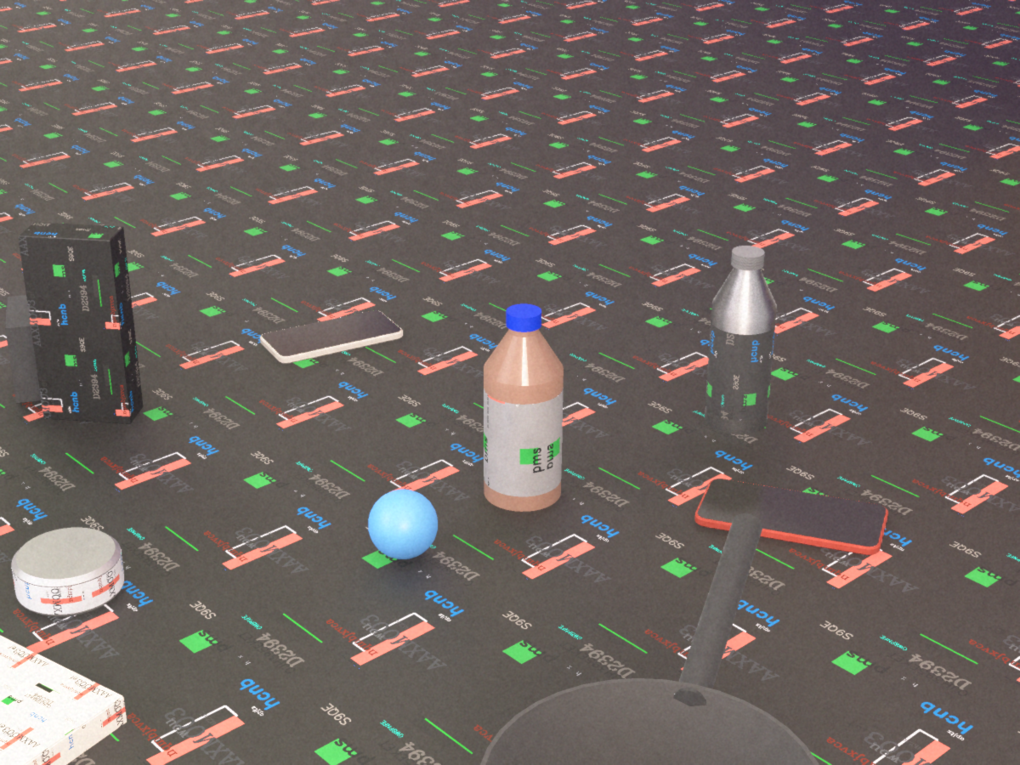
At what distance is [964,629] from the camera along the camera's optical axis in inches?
49.24

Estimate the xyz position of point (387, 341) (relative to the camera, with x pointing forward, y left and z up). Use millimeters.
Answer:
(1724, 132, 44)

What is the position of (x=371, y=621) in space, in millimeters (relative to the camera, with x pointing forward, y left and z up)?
(1257, 108, -188)

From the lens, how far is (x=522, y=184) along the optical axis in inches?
85.85

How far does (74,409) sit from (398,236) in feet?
1.88

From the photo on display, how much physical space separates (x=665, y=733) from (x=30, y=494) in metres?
0.68

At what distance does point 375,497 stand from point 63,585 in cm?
29.7

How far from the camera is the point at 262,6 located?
3106 millimetres

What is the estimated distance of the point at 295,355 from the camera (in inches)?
65.94

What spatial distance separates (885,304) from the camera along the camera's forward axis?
5.968ft

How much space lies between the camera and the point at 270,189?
85.09 inches

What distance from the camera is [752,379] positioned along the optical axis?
4.965 feet

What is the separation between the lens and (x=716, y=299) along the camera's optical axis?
4.942ft

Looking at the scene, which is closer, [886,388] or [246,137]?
[886,388]

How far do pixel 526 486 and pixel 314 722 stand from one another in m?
0.33

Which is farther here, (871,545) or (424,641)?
(871,545)

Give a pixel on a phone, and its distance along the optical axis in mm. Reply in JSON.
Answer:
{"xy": [796, 515], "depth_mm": 1388}

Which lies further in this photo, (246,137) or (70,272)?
(246,137)
